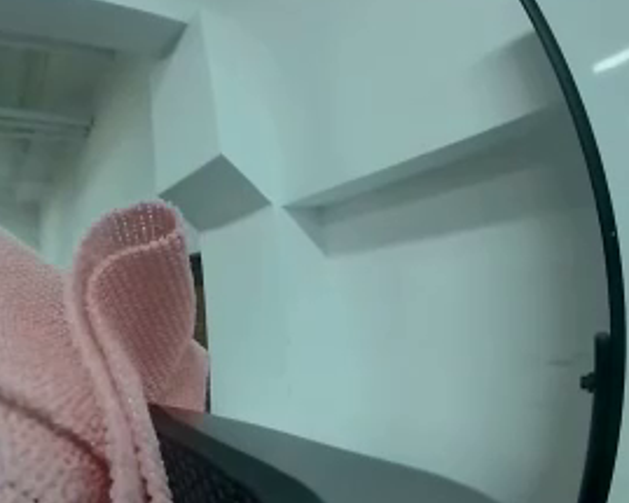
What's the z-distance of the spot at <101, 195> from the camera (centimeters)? about 224.3 centimeters
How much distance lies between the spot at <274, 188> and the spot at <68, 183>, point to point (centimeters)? about 310.8 centimeters
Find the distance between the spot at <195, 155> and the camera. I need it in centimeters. about 99.3 centimeters
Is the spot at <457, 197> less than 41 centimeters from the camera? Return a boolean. false
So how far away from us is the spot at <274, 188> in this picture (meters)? about 1.026 meters
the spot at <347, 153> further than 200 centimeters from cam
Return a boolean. false
